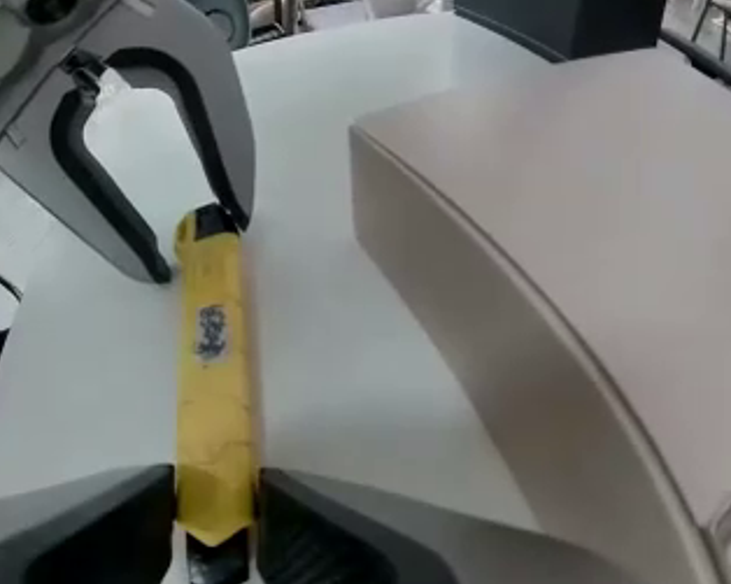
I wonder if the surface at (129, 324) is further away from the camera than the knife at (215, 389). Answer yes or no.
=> Yes.
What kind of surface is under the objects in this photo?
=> A smooth white tabletop
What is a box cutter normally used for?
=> Cutting cardboard, tape or paper
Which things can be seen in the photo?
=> A yellow and black utility knife, robot gripper jaws, a pale box-like object and a dark box-like object are in view on or above a white table.
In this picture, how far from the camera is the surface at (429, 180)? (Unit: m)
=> 0.108 meters.
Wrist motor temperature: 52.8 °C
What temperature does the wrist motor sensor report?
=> The wrist motor sensor reports 52.8 °C.
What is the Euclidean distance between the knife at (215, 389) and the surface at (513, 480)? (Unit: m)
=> 0.106 meters.
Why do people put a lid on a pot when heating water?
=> A lid keeps the heat in, so the water boils sooner.
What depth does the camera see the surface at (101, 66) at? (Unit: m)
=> 0.098 meters.
